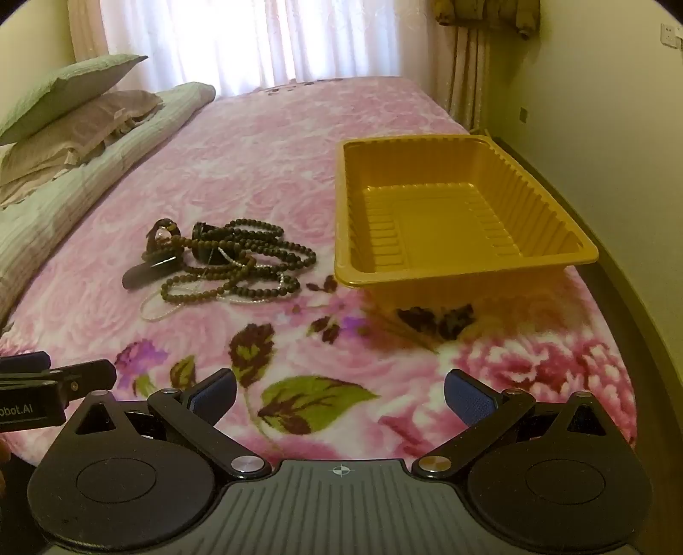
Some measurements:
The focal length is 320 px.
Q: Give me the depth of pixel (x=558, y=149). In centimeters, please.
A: 128.4 cm, roughly.
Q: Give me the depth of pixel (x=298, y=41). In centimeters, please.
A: 146.8 cm, roughly.
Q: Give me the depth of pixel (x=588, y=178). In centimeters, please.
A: 110.0 cm, roughly.
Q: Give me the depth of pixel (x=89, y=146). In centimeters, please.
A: 50.8 cm, roughly.
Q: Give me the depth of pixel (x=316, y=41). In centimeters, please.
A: 148.0 cm, roughly.
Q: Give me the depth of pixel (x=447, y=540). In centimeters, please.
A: 3.8 cm, roughly.
